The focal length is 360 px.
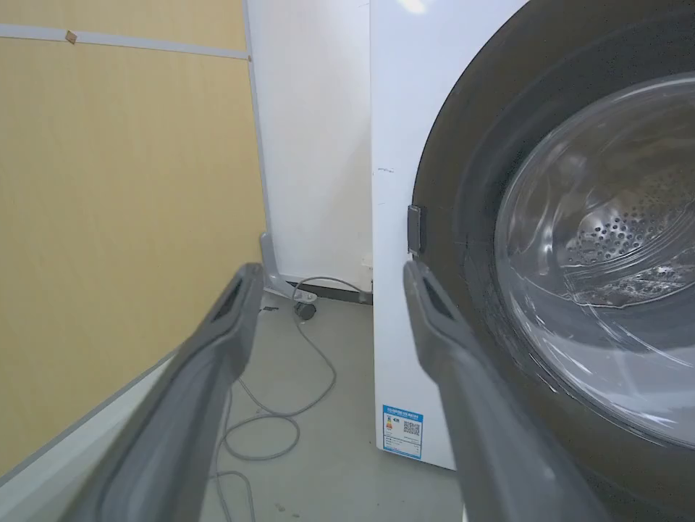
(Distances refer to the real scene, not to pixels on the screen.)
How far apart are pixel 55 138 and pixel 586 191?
0.81 meters

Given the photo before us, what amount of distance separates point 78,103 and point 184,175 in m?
0.27

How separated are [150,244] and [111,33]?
427 mm

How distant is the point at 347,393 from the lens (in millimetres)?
845

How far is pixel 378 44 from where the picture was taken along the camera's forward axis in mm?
391

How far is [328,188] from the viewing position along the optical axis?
107.9cm

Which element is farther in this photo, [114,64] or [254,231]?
[254,231]

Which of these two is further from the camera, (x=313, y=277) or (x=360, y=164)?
(x=313, y=277)

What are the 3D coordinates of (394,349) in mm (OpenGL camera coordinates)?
(73, -137, -554)

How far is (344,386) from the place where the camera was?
2.847 feet

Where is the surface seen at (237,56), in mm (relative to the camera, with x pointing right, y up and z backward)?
(-303, 564, -946)

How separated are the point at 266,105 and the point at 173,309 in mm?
636

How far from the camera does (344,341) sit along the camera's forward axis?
3.366 feet

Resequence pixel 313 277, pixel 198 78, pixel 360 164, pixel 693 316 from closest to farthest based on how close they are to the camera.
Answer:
pixel 693 316, pixel 198 78, pixel 360 164, pixel 313 277

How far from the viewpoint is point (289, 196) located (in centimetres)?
113.4

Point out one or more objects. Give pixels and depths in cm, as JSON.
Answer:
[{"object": "door", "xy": [639, 253], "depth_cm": 42.1}]

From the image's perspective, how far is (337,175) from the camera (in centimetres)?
105.0

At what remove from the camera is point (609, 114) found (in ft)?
1.15
